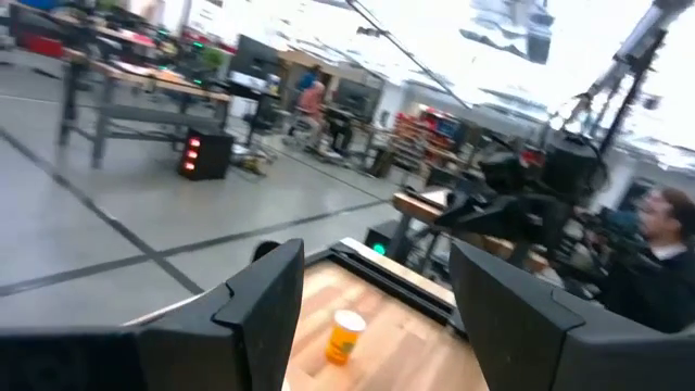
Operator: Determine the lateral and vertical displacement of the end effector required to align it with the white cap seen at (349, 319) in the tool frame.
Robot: Left 1.2 cm / down 29.1 cm.
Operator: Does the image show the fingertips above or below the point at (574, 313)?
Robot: Above.
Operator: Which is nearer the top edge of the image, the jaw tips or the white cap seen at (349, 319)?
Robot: The jaw tips.
